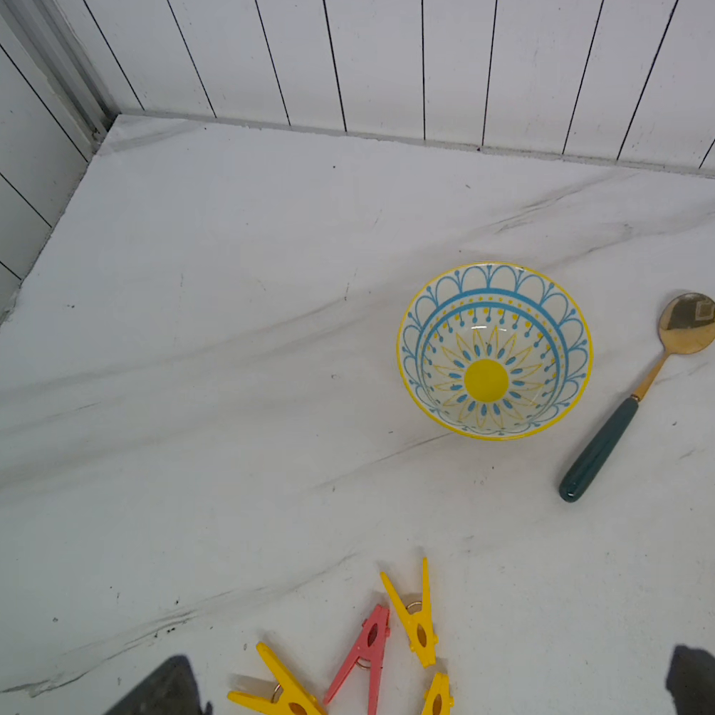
Taking horizontal pixel position as a number rising toward the right, does the red clothespin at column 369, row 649 score higher than the dark green handle? Answer in JSON.
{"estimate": "no"}
If objects were handed over in order from the top of the image to the bottom, which of the red clothespin or the dark green handle would be handed over first? Answer in JSON.
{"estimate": "the dark green handle"}
To push the dark green handle away from the red clothespin, which side of the dark green handle does my hand go on, right or left, from the camera's view? Answer in JSON.
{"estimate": "left"}
